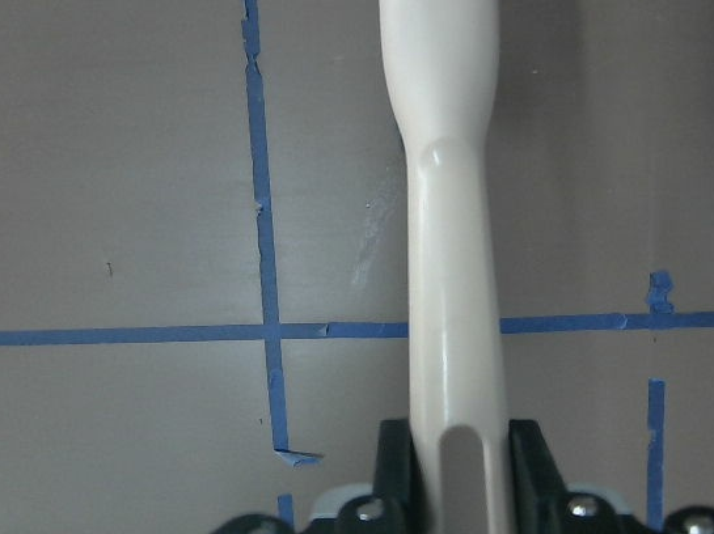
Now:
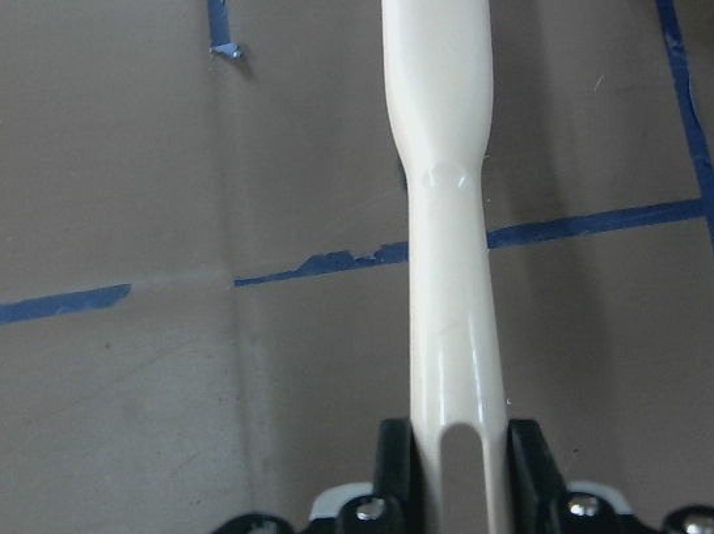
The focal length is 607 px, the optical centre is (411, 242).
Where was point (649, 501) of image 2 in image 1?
out of view
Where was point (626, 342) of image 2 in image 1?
out of view
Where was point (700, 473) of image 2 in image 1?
out of view
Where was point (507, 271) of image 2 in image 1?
out of view
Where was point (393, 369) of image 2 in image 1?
out of view
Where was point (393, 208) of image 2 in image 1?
out of view
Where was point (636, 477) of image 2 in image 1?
out of view
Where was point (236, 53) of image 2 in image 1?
out of view
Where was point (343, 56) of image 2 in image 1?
out of view
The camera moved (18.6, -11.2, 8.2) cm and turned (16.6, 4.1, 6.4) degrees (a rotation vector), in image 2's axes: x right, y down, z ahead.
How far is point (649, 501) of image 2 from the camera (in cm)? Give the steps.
In image 1: out of view, so can't triangulate
Depth by eye ~ 29.6 cm
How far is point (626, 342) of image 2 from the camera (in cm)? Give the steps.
In image 1: out of view, so can't triangulate
Depth by eye ~ 30.7 cm
